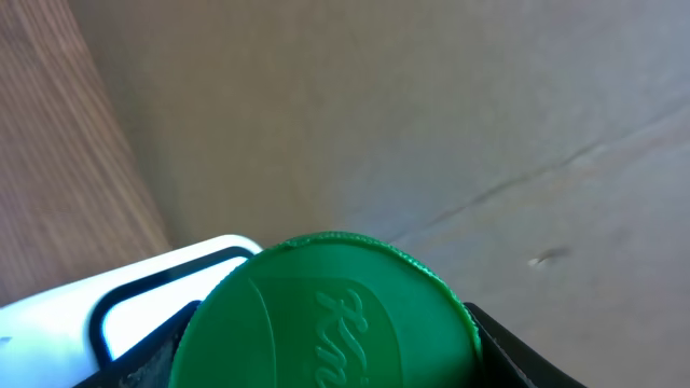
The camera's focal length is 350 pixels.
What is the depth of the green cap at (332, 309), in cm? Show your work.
Real span ≈ 5.6 cm
Edge pixels: (198, 309), (465, 309)
Apparent span = 465 - 198 = 267 px
Depth = focal length × real span / apparent span = 350 × 5.6 / 267 = 7.3 cm
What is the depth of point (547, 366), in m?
0.062
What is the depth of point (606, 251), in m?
0.184
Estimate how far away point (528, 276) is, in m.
0.197
